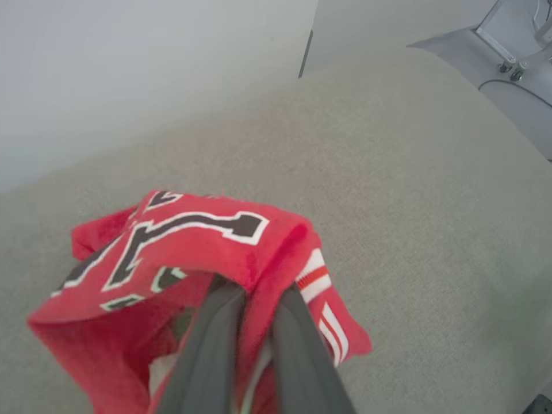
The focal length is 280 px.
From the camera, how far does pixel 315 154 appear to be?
0.36 m

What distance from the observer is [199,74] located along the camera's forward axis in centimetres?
49.0

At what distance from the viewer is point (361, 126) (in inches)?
15.72

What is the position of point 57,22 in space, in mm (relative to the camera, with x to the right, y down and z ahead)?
(-256, -218, 298)

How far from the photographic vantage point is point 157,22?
0.37 m

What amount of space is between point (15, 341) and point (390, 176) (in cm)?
42.9

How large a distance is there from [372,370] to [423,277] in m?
0.11

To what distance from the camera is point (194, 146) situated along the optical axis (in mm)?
348

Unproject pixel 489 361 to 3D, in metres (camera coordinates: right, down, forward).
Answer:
(0.226, 0.164, 0.307)

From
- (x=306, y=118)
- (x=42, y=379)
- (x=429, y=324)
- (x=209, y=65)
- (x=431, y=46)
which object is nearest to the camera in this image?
(x=42, y=379)

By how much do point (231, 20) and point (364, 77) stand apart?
0.24m

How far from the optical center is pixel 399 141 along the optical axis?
399mm

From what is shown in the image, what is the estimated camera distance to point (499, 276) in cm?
34.6

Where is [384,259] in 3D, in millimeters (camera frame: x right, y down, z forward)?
(118, 57, 317)

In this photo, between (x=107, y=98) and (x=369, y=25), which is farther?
(x=369, y=25)

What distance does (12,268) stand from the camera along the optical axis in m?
0.25

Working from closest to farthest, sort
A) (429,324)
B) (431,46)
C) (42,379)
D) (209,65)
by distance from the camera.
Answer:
(42,379) → (429,324) → (209,65) → (431,46)

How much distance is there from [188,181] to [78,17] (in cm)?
24.1

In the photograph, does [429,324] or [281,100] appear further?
[281,100]

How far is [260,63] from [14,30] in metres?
0.40

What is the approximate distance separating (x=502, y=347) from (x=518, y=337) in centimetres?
2.8

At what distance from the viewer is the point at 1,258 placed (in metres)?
0.26
